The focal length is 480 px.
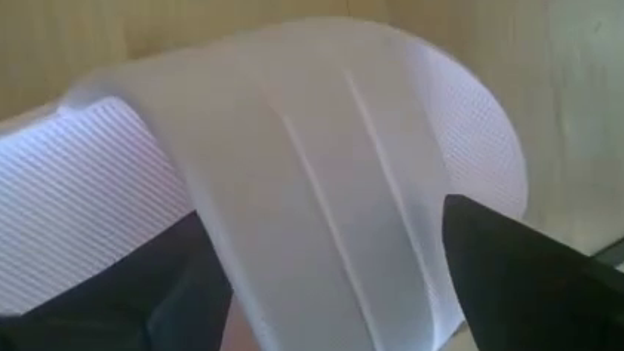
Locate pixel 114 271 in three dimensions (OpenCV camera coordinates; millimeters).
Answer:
(-27, 13, 66)

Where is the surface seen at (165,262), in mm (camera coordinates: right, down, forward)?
(-21, 12, 70)

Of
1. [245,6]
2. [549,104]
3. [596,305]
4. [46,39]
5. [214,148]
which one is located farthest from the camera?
[549,104]

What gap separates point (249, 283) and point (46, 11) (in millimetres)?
99

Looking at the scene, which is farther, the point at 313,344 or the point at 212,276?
the point at 313,344

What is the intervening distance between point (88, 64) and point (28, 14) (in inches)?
0.79

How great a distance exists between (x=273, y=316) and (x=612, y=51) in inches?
10.30

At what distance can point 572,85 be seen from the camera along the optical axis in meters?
0.248

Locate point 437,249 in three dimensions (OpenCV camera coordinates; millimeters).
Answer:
(30, 17, 117)

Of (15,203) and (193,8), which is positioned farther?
(193,8)

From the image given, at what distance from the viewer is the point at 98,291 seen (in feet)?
0.202

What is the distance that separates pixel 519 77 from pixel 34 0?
0.202 metres

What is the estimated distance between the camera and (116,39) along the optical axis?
140mm

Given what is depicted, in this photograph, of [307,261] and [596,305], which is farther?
[307,261]

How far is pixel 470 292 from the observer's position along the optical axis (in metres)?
0.096

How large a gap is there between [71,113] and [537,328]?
0.101 metres

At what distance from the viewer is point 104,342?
4.3cm

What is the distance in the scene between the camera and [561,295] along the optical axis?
7.0 cm

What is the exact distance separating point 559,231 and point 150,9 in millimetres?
214

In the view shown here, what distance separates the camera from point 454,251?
10.3 cm

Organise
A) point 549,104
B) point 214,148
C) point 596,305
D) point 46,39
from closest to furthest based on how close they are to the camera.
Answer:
point 596,305, point 214,148, point 46,39, point 549,104

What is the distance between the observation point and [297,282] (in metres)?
0.096

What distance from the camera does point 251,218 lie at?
9.1 centimetres
